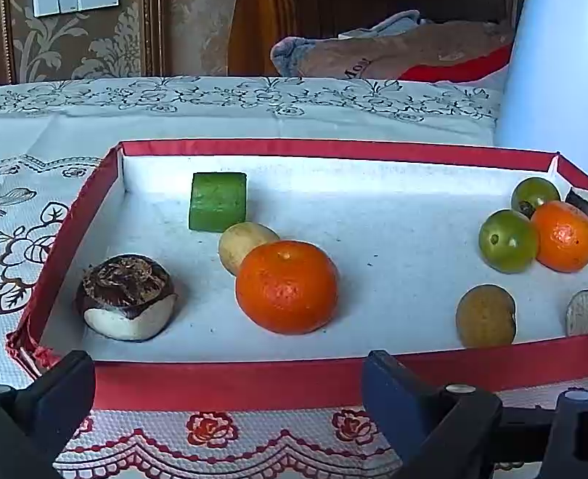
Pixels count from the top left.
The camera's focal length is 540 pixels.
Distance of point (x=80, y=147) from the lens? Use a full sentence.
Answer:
In camera coordinates, point (x=80, y=147) has a depth of 0.405 m.
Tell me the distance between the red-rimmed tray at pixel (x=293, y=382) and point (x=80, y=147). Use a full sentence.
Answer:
The distance separating the red-rimmed tray at pixel (x=293, y=382) and point (x=80, y=147) is roughly 0.306 m.
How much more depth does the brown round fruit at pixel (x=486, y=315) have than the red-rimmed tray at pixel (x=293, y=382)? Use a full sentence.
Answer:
From the camera, the brown round fruit at pixel (x=486, y=315) is more distant than the red-rimmed tray at pixel (x=293, y=382) by 0.036 m.
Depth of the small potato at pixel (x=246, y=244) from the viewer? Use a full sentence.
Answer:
The small potato at pixel (x=246, y=244) has a depth from the camera of 0.251 m.
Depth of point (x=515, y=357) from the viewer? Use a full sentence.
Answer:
From the viewpoint of this photo, point (x=515, y=357) is 0.193 m away.
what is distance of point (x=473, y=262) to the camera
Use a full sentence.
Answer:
The camera sees point (x=473, y=262) at a depth of 0.291 m.
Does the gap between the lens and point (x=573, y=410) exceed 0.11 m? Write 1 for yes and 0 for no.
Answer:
0
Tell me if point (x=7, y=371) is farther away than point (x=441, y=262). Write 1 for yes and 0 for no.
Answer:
0
